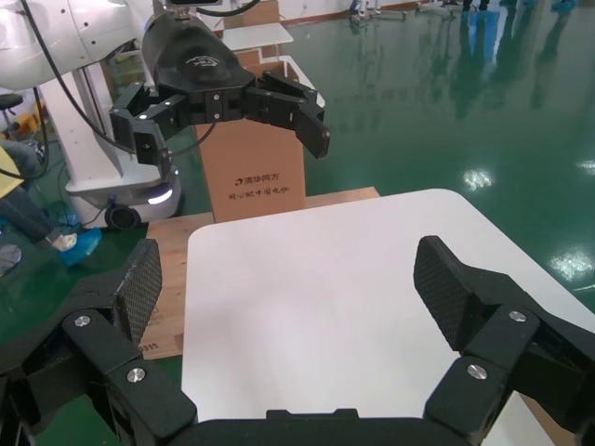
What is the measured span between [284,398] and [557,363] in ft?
1.57

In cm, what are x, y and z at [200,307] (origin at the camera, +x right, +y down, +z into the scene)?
(-16.2, 13.9, 65.9)

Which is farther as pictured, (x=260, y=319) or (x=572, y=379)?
(x=260, y=319)

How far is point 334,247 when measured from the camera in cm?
76.9

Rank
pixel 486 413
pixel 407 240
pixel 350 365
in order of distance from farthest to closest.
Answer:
pixel 407 240 → pixel 350 365 → pixel 486 413

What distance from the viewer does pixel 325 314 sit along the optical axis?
640 millimetres

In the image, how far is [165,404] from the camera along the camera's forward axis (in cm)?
7.3

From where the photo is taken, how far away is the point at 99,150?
215.6 cm

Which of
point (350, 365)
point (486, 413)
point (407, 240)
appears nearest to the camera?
point (486, 413)

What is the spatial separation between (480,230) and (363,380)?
403 millimetres

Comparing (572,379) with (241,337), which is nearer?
(572,379)

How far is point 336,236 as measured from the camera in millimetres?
796

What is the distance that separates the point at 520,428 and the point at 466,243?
349 mm

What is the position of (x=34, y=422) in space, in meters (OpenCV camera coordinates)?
(-0.061, 0.046, 0.088)

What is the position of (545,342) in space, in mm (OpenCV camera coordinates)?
(60, 29, 102)

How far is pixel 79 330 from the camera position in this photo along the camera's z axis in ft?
0.30

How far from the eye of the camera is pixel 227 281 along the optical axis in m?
0.71

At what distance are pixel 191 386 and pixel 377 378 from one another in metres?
0.25

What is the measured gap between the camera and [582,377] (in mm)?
94

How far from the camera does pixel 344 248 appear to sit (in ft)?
2.52

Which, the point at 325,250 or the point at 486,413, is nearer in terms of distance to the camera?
the point at 486,413
